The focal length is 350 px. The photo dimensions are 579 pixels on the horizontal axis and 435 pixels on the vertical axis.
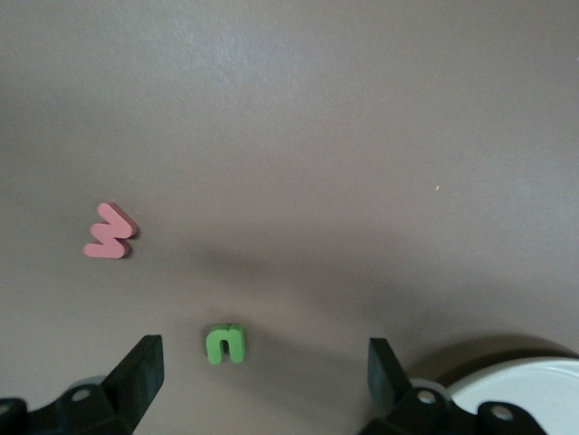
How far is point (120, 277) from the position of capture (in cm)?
22.8

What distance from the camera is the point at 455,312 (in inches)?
8.95

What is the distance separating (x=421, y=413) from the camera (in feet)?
0.32

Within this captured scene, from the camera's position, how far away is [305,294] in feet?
0.75

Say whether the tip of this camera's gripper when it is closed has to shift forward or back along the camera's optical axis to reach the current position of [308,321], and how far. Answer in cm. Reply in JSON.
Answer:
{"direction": "forward", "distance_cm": 6.7}

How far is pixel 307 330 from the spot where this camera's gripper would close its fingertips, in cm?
7.2

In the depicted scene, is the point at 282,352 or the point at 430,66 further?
the point at 282,352

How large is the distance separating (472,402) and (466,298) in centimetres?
7.0

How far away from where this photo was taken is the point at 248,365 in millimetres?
237

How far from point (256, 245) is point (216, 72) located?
4.19 inches

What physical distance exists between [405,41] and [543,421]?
0.26 meters

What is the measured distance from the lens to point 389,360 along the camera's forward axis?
127 mm

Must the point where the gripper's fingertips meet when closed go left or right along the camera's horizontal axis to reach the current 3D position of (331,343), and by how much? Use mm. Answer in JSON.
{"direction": "right", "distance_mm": 37}

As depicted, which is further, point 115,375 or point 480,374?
point 480,374

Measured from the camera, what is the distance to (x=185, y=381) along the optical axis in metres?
0.24

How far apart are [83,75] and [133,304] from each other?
0.14 m

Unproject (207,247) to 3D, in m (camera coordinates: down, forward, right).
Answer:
(0.018, 0.224, -0.054)

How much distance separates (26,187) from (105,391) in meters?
0.17

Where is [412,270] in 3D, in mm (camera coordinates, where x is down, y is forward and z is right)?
(33, 224, 77)

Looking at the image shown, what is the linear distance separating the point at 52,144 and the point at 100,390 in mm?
169

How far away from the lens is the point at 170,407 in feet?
0.80

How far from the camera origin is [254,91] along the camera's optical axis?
8.17 inches

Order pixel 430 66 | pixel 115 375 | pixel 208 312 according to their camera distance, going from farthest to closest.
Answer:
pixel 208 312 > pixel 430 66 > pixel 115 375

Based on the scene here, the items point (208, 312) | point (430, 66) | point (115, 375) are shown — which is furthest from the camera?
point (208, 312)

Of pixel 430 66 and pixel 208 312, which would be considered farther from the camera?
pixel 208 312

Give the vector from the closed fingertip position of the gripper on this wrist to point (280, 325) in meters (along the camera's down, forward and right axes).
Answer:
(0.011, 0.068, 0.004)

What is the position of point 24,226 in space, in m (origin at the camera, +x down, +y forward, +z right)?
(0.005, 0.222, -0.171)
